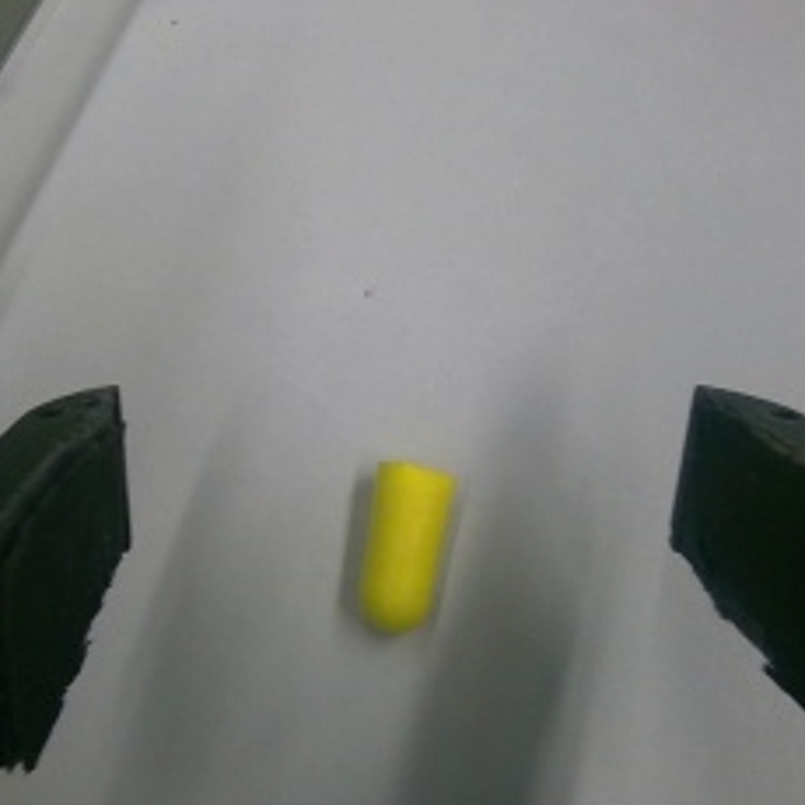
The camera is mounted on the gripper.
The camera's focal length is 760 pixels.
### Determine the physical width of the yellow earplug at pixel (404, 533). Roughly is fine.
1 cm

